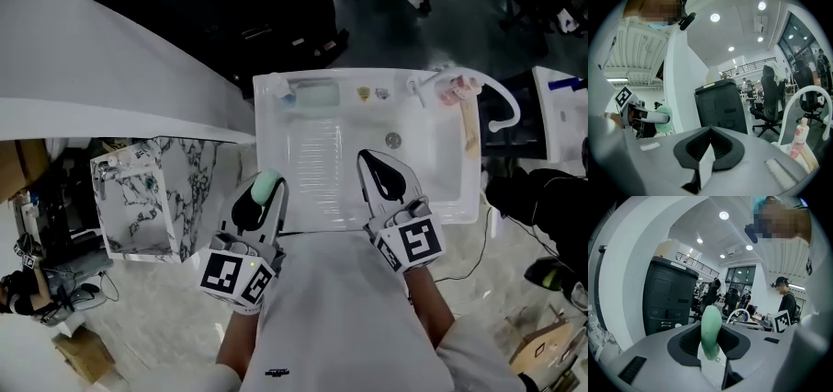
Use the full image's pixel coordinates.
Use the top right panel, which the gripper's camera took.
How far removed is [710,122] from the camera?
658 mm

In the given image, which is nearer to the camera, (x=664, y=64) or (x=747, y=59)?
(x=664, y=64)

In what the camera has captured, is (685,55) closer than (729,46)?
Yes

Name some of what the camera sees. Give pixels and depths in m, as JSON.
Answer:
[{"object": "soap", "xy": [665, 127], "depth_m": 0.124}]

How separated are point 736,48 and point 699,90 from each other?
19.614 ft

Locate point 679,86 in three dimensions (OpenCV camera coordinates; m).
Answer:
(-0.306, -0.109, 0.520)

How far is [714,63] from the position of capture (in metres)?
5.883

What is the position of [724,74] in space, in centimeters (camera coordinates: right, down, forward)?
(152.4, -250.9, 584.6)

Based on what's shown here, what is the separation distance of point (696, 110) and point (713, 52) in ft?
18.576

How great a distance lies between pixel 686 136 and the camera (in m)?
0.065

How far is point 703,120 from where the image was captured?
2.327 feet

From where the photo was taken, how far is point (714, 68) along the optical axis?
5.670ft

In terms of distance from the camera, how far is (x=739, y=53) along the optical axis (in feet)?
14.773

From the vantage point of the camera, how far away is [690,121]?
548 millimetres

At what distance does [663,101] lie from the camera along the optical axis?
3208mm

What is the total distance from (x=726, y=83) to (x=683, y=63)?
0.556 meters

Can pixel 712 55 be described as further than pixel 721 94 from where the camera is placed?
Yes

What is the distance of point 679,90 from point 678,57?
1.355 ft
